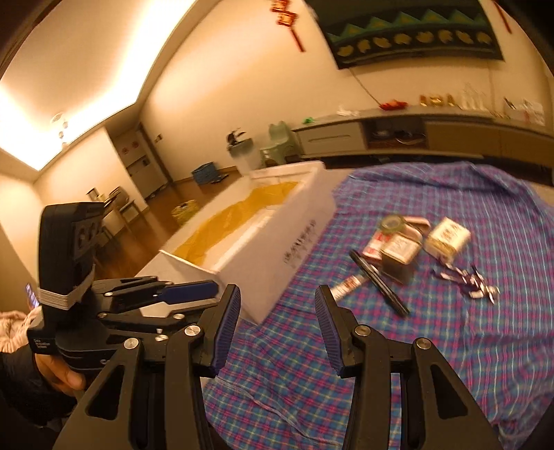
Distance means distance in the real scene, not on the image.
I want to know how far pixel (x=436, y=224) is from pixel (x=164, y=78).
4.24 m
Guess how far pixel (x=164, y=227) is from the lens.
2.55 m
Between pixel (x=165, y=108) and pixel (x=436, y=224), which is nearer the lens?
Pixel (x=436, y=224)
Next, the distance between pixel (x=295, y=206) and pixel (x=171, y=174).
5.53 m
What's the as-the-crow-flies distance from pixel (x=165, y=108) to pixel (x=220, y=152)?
1.70 m
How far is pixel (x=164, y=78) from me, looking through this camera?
2.61 m
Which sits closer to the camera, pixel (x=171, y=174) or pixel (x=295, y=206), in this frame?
Pixel (x=295, y=206)
